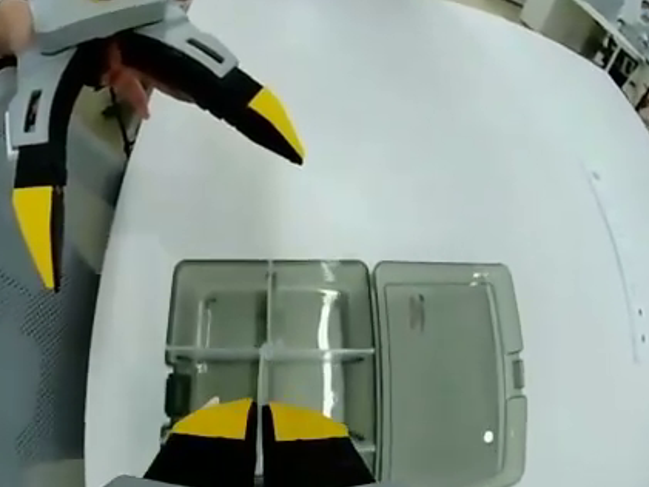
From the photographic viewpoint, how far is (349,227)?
0.25 meters

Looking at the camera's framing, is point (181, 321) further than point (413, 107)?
No

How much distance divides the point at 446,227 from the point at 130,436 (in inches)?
11.47

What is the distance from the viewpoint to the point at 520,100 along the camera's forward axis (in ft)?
1.25

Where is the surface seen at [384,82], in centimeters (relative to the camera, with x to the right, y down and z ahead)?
(7.7, -18.6, 34.5)

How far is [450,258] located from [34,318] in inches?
13.23

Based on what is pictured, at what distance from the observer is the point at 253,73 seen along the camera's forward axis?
1.082ft

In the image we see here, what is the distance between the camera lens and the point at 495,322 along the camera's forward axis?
205 millimetres

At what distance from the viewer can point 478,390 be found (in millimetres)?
185

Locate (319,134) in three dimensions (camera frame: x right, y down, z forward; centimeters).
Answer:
(-0.2, -10.1, 29.3)

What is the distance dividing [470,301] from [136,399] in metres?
0.24

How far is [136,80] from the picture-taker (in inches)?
7.00

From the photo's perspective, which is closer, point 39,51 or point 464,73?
point 39,51

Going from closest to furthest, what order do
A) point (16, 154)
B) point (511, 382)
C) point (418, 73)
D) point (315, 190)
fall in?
point (16, 154)
point (511, 382)
point (315, 190)
point (418, 73)

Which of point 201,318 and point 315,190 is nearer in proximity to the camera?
point 201,318

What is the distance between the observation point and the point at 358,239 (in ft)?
0.82

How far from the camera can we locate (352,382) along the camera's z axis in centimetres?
19.7

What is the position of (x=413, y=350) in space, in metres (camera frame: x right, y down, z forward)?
(0.057, 0.065, 0.189)

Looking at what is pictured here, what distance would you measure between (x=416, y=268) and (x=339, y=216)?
7.8cm

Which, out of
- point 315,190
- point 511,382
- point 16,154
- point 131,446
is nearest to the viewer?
point 16,154

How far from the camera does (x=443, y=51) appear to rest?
0.41 meters

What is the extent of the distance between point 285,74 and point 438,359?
31.9cm

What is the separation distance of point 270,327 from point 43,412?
0.20 m
